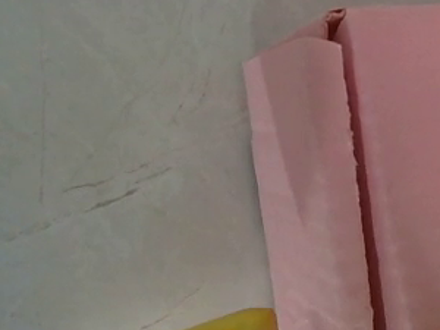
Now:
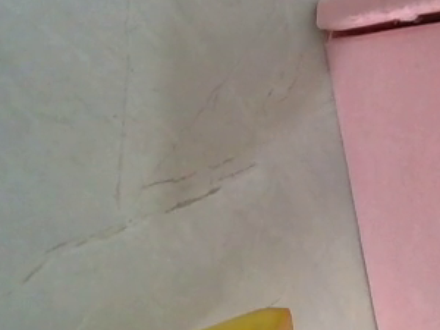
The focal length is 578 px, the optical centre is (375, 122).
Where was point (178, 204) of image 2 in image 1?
[97, 205]
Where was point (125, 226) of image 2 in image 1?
[49, 224]
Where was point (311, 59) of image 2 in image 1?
[220, 74]
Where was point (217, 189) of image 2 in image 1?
[134, 191]
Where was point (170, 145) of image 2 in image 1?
[87, 155]
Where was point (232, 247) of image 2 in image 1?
[151, 240]
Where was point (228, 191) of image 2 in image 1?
[144, 192]
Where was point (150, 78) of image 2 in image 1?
[65, 100]
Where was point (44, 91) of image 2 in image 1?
out of view
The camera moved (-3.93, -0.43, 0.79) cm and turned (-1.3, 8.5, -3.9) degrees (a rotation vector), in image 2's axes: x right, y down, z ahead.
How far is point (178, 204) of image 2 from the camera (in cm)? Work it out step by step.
Match in image 1: (97, 205)
Lens distortion: small
Without the rotation = (97, 205) rotated by (1.3, -8.5, 3.9) degrees = (-22, 175)
Disparity in x = -22 - 178 = -200 px
Pixels from centre = -22 - 375 = -397 px
Depth = (focal length × move right - pixels from centre × move ahead) / disparity = (578 × (-3.93) - (-397) × 0.79) / (-200) = (-2271.54 - (-313.63)) / (-200) = -1957.91 / (-200) = 9.8 cm
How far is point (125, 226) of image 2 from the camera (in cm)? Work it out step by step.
Match in image 1: (49, 224)
Lens distortion: small
Without the rotation = (49, 224) rotated by (1.3, -8.5, 3.9) degrees = (-81, 193)
Disparity in x = -81 - 125 = -206 px
Pixels from centre = -81 - 375 = -456 px
Depth = (focal length × move right - pixels from centre × move ahead) / disparity = (578 × (-3.93) - (-456) × 0.79) / (-206) = (-2271.54 - (-360.24)) / (-206) = -1911.3 / (-206) = 9.3 cm
